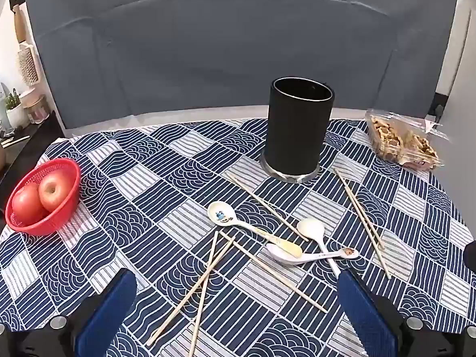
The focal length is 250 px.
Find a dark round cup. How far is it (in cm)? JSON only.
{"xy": [299, 110], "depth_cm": 34.5}
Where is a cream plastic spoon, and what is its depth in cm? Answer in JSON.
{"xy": [221, 213], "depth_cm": 38.7}
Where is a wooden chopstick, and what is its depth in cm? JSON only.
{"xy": [156, 334], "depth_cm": 25.6}
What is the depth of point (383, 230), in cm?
36.5
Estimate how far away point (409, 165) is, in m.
0.464
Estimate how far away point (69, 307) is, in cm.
27.4
